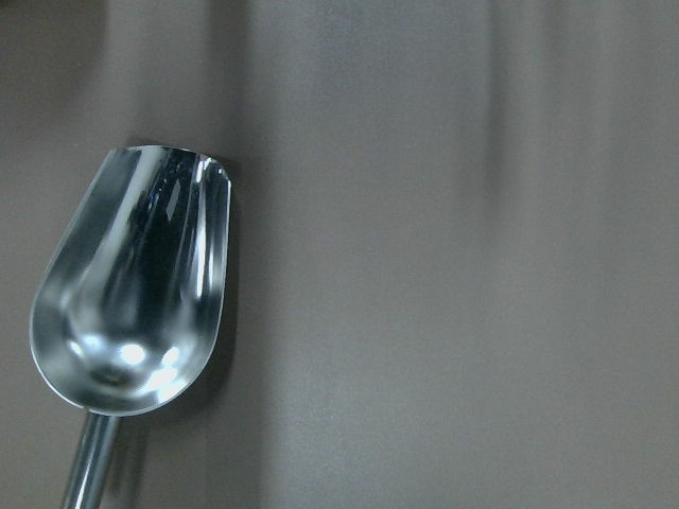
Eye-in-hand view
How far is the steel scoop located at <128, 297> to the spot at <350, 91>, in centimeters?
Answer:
It comes to 16.9 cm.
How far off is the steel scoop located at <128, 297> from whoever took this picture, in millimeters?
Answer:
257 mm, roughly.
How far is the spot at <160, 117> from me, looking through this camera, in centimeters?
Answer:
Estimated at 28.9 cm.
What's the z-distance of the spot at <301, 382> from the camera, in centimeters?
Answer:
Roughly 30.0 cm from the viewpoint.
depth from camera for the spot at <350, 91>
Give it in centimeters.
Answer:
Somewhere near 28.9 cm.
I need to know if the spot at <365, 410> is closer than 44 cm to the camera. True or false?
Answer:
True.
